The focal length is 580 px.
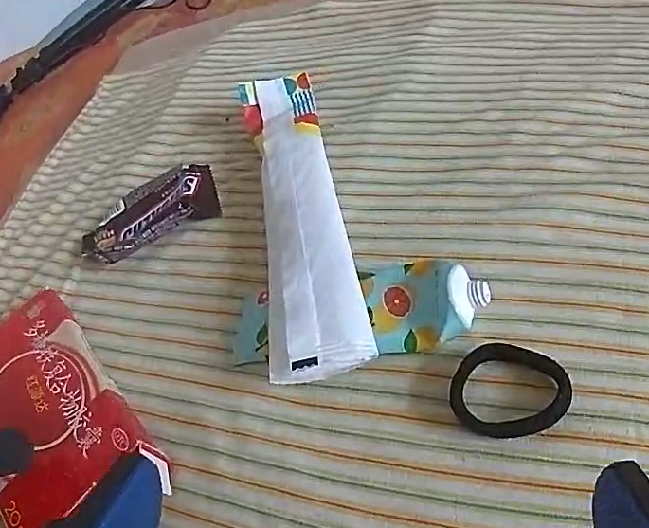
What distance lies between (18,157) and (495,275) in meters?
0.480

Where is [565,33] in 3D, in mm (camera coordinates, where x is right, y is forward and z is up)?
(143, 313, 142)

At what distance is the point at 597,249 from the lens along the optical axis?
0.216m

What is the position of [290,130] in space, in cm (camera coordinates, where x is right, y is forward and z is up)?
(-1.8, 30.2, 7.0)

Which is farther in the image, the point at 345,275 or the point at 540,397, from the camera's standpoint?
the point at 345,275

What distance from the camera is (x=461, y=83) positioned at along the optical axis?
1.021 ft

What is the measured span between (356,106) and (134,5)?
500mm

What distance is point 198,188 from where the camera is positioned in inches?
12.22

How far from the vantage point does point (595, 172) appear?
241mm

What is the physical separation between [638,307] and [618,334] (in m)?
0.015

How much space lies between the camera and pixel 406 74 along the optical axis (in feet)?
1.082

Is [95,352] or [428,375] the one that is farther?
[95,352]

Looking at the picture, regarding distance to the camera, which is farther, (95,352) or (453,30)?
(453,30)

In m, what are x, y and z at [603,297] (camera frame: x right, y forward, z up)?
(0.106, 0.204, -0.012)

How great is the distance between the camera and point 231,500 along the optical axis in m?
0.202

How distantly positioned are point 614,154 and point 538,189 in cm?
4.3

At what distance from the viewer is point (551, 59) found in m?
0.302

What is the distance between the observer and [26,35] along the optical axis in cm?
90.2

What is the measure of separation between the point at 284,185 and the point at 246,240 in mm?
35

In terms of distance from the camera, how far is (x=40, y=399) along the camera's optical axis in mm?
241

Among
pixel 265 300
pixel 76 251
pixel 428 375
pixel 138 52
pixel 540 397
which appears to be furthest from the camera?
pixel 138 52

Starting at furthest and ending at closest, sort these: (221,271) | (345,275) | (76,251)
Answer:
1. (76,251)
2. (221,271)
3. (345,275)

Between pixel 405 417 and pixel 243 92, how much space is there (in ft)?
0.713
